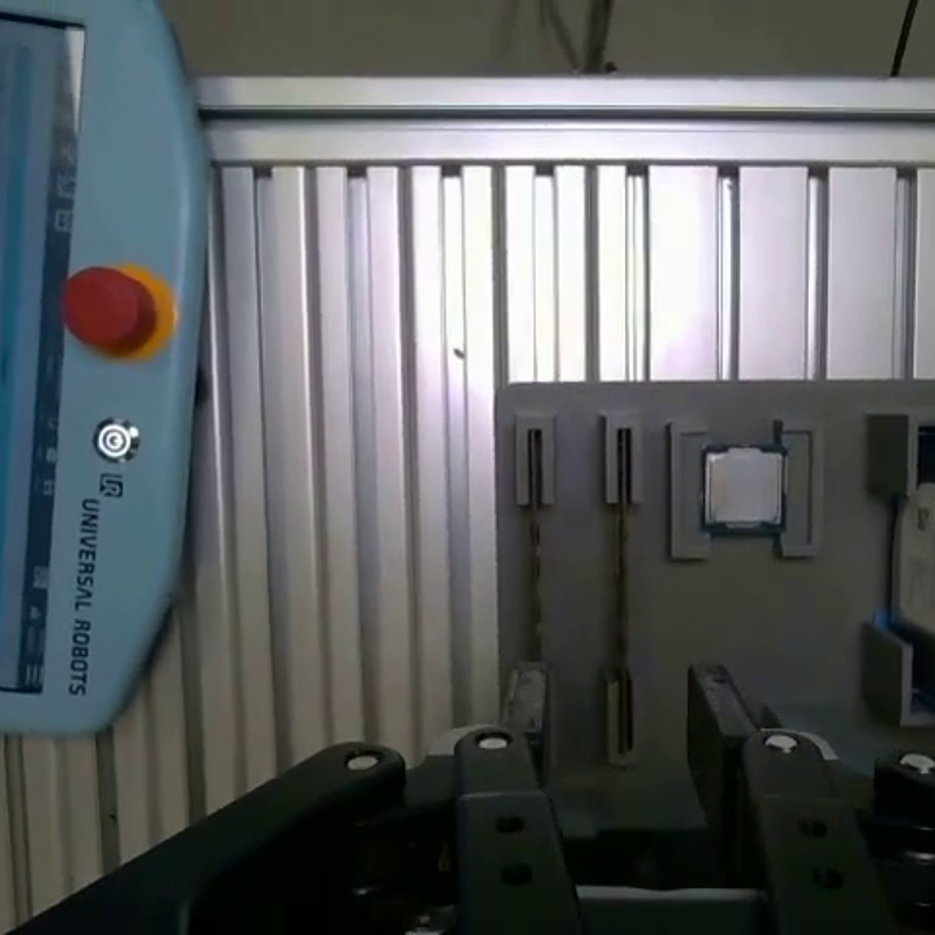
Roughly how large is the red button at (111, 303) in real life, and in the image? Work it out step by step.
Physical size ≈ 2.8 cm
Opposite edges: (90, 345), (125, 276)
Size in pixels = √((125 - 90)² + (345 - 276)²) = 77 px
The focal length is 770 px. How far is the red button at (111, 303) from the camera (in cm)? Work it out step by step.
Depth = focal length × physical size / size in pixels = 770 × 2.8 / 77 = 28.0 cm
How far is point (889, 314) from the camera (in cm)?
33.6
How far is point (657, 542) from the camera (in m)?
0.332
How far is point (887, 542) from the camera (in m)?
0.337
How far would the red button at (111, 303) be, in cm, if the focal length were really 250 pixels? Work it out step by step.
Depth = focal length × physical size / size in pixels = 250 × 2.8 / 77 = 9.1 cm
